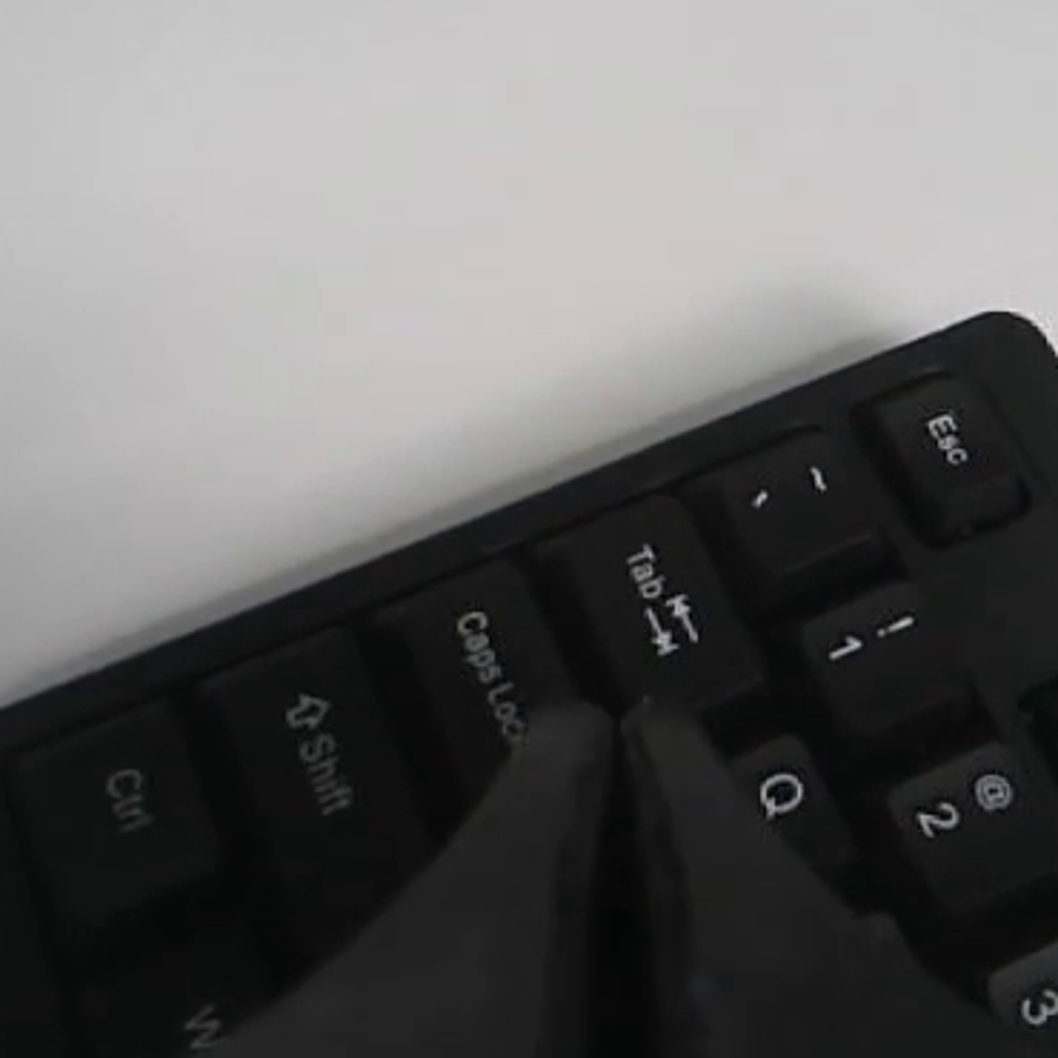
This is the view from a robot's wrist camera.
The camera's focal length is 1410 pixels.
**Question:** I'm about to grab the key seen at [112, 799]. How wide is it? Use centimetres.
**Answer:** ~1.7 cm

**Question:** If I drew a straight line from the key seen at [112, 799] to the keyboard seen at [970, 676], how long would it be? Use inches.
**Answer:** ~3.5 in

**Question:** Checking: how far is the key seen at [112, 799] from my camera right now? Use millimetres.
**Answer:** ~141 mm

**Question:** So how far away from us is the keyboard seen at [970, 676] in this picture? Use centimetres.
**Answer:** ~14.9 cm

